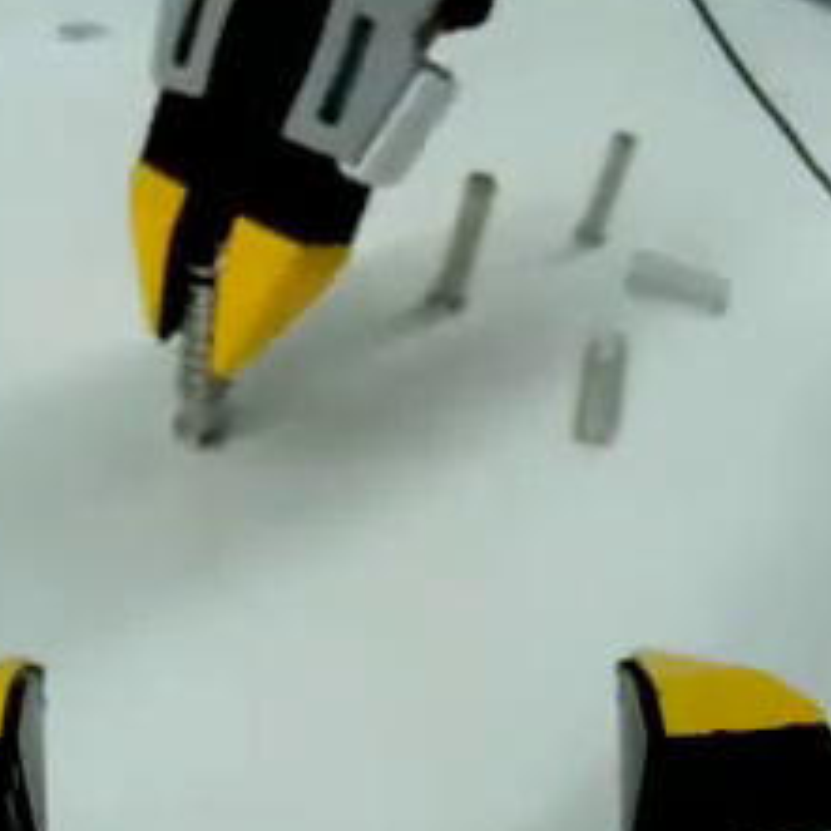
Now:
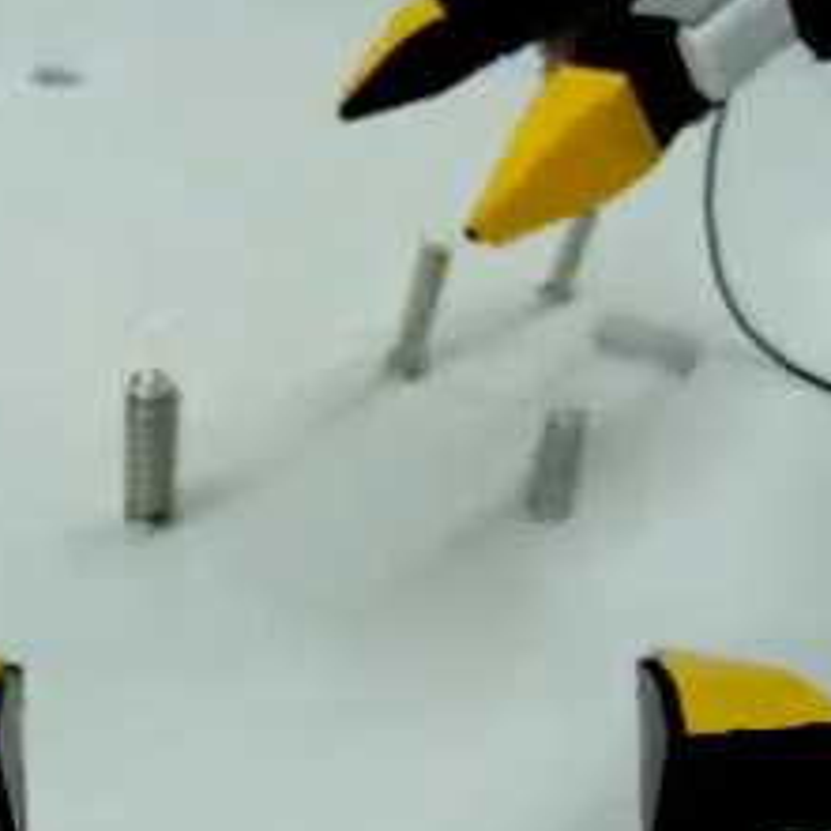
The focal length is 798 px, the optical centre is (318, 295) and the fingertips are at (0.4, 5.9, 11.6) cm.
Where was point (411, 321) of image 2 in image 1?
[454, 255]
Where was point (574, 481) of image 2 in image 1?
[616, 406]
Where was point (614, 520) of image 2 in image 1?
[655, 445]
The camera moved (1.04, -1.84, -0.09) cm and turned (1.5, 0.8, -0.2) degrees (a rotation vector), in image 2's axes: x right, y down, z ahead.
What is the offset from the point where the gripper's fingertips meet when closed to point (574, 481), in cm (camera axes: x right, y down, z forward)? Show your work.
In image 1: (616, 406)
Lens distortion: too large to triangulate
Depth ≈ 27.9 cm
Right of the camera ≈ 9.5 cm
Down from the camera ≈ 6.9 cm
From the fingertips = (right, down, depth) - fingertips = (9.5, 6.9, 27.9) - (0.4, 5.9, 11.6) = (9.1, 1.0, 16.3) cm
Between the fingers? no
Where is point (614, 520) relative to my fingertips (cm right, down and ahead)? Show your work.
In image 1: (655, 445)
Lens distortion: too large to triangulate
Depth ≈ 26.9 cm
Right of the camera ≈ 10.8 cm
Down from the camera ≈ 8.2 cm
From the fingertips = (right, down, depth) - fingertips = (10.8, 8.2, 26.9) - (0.4, 5.9, 11.6) = (10.4, 2.3, 15.3) cm
Between the fingers? no
